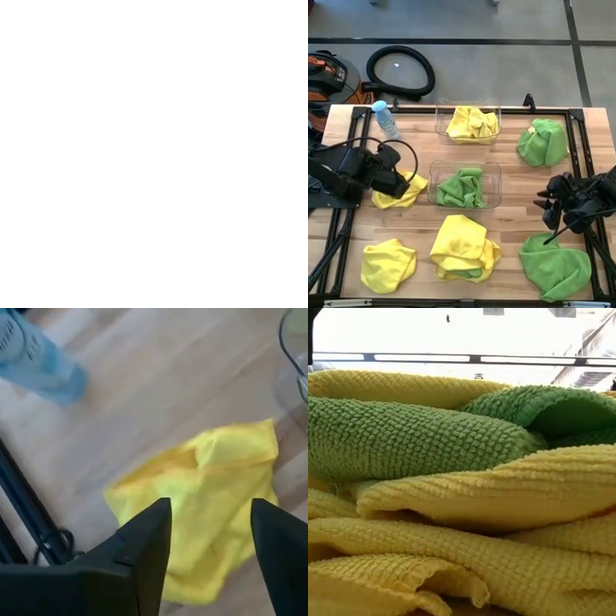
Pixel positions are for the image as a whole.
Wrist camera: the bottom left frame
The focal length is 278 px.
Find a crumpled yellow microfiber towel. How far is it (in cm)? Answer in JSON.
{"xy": [196, 491], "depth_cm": 26.2}
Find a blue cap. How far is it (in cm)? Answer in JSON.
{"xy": [17, 346], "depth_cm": 24.1}
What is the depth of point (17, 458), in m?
0.344
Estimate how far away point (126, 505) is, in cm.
28.6
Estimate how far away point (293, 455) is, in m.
0.298
